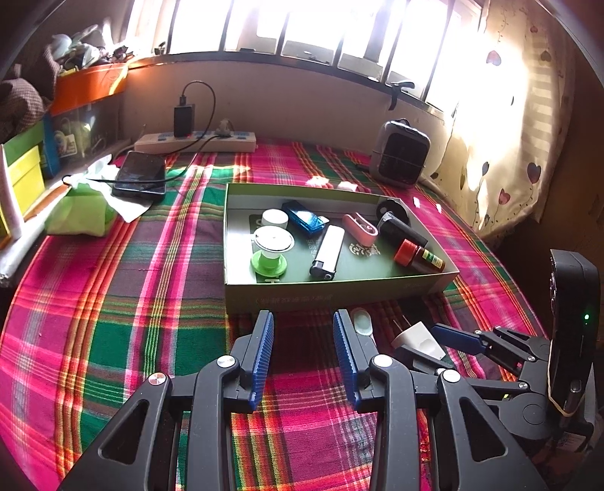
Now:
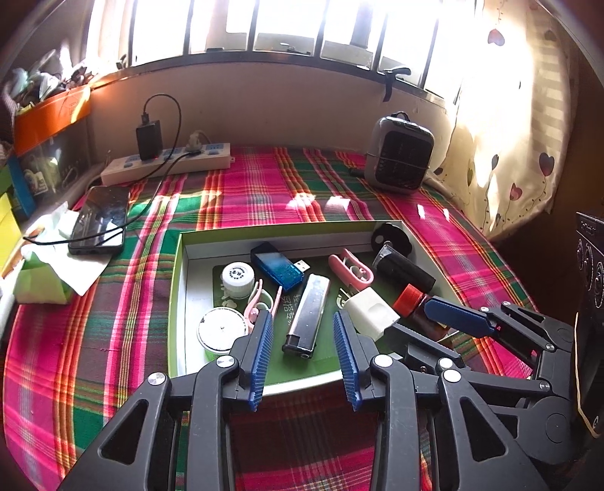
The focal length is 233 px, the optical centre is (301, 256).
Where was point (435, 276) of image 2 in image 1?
[428, 239]
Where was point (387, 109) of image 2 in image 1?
[392, 116]
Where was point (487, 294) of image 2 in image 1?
[473, 267]
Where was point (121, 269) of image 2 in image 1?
[163, 212]
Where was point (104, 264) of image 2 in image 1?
[146, 207]
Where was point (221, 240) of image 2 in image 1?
[259, 194]
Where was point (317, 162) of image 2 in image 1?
[328, 156]
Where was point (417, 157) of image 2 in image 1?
[415, 157]
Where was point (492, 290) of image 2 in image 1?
[477, 266]
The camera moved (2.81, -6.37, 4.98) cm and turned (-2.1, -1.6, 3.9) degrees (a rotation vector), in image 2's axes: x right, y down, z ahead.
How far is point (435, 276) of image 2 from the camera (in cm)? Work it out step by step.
Match in image 1: (428, 239)
Lens distortion: too large to triangulate
Depth by eye ≈ 21.0 cm
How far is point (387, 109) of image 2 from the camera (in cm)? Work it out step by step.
Match in image 1: (392, 116)
Lens distortion: too large to triangulate
Depth by eye ≈ 45.1 cm
